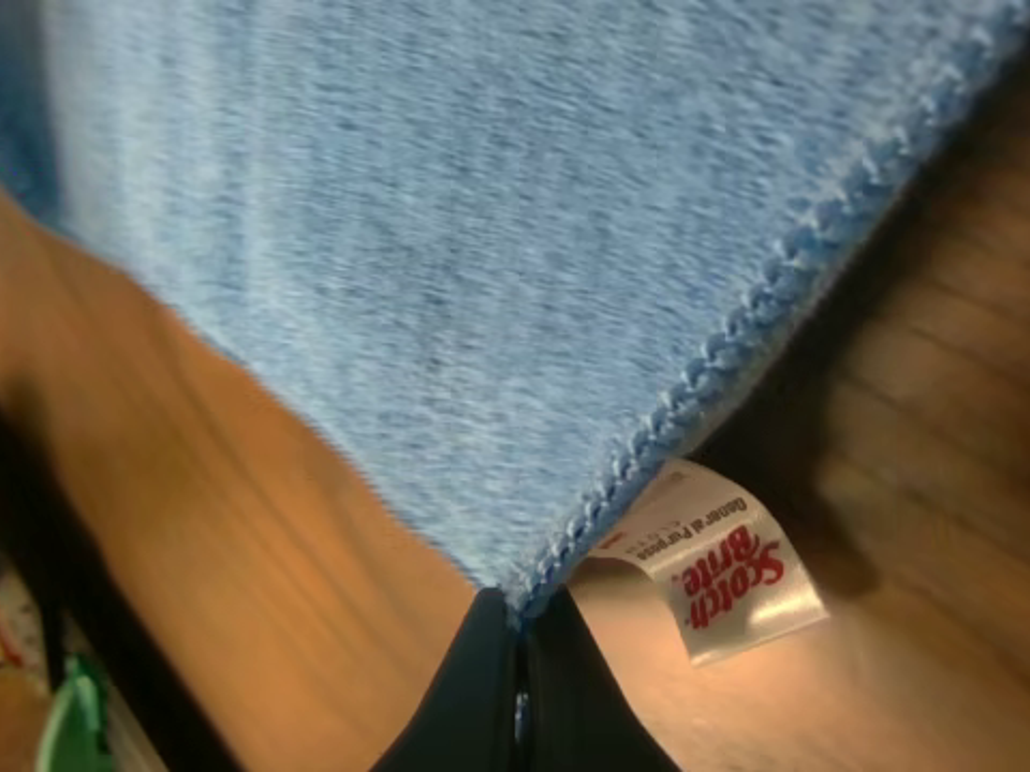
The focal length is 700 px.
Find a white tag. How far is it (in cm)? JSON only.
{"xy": [698, 535], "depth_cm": 9.5}
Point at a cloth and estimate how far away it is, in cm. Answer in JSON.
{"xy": [503, 213], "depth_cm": 11.1}
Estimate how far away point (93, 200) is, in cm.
21.8
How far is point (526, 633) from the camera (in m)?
0.081
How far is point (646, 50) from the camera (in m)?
0.089
